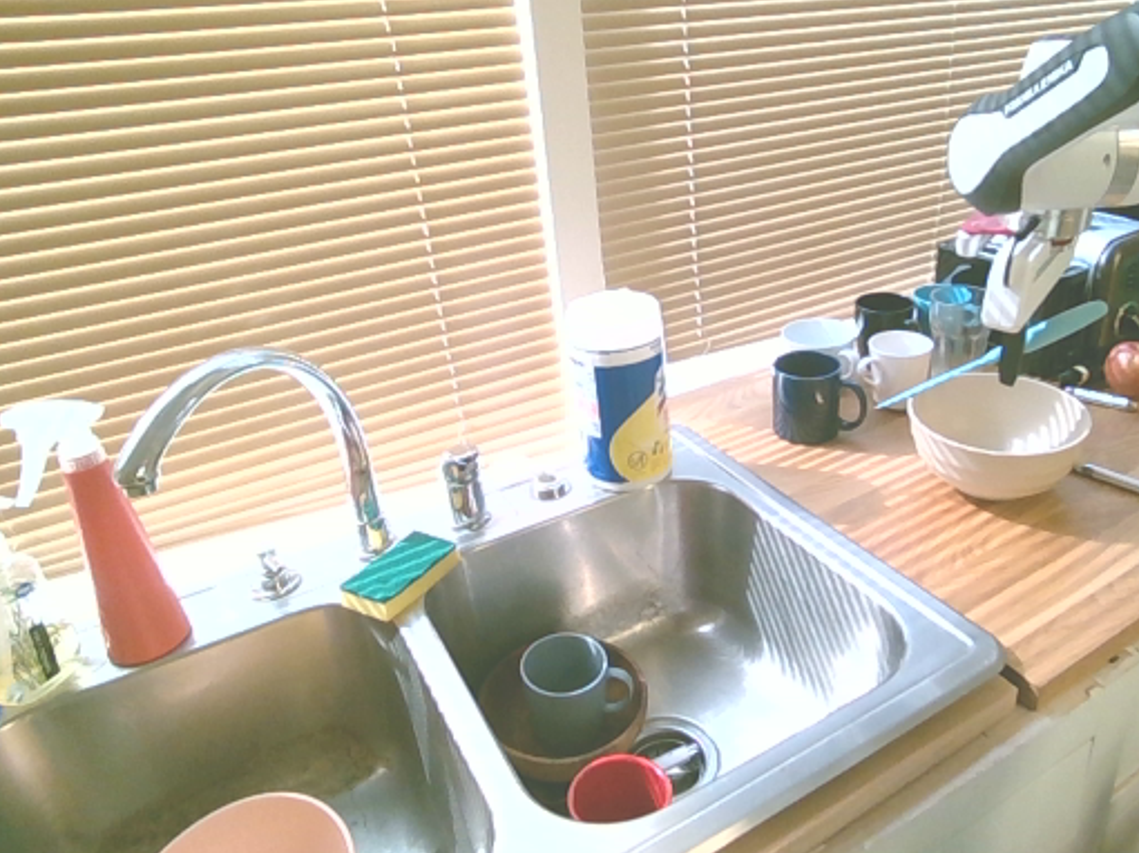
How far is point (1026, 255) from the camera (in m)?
0.807
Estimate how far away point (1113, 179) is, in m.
0.707
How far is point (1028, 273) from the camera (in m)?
0.808
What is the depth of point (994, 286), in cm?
82.1
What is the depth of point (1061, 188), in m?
0.711
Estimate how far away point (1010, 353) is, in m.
0.922
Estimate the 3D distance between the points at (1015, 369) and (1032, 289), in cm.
12.1
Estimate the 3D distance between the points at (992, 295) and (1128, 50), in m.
0.309
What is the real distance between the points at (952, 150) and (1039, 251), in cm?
15.4
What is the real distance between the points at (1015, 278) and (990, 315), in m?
0.044
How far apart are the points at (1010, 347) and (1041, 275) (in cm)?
9.3
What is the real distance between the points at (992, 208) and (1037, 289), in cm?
16.8
